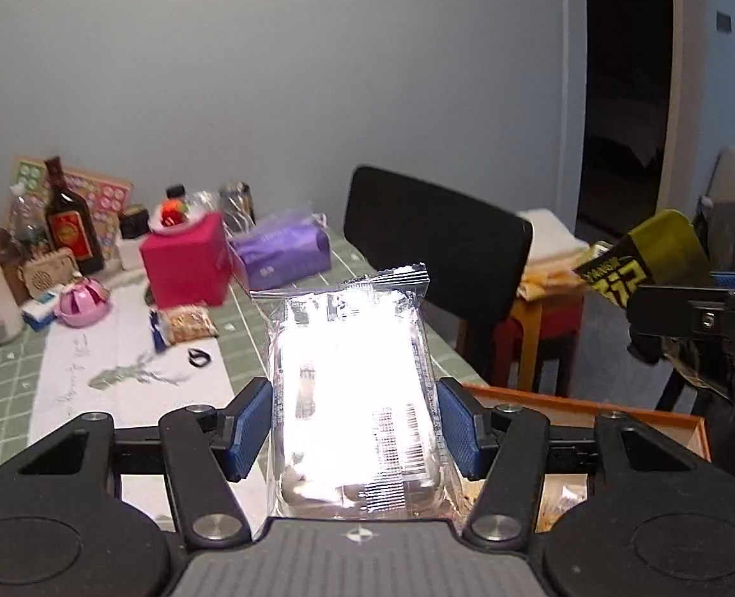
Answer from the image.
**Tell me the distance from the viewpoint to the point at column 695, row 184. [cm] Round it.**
186

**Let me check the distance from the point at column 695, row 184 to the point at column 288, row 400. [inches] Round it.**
95

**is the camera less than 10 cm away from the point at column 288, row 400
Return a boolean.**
False

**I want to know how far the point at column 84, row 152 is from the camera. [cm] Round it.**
77

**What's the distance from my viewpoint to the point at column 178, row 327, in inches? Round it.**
25

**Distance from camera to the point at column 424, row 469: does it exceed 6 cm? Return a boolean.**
True

